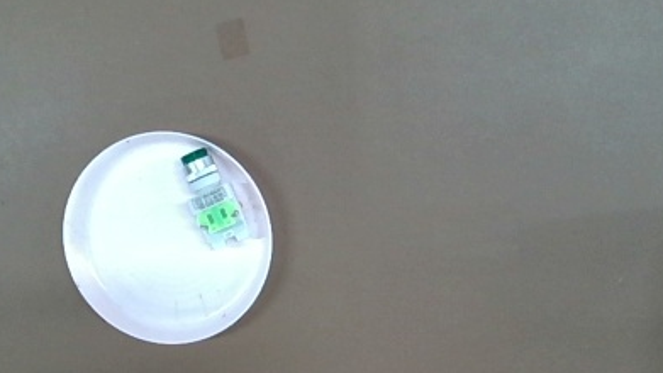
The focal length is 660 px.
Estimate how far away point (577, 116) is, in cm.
52.0
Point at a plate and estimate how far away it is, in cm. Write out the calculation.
Location: (146, 270)
Endpoints: (167, 131), (167, 343)
Apparent size = 343 - 131 = 212 px
Physical size ≈ 18.5 cm
Distance = focal length * physical size / apparent size = 660 * 18.5 / 212 = 57.6 cm
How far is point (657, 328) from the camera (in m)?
0.546
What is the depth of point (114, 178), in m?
0.576
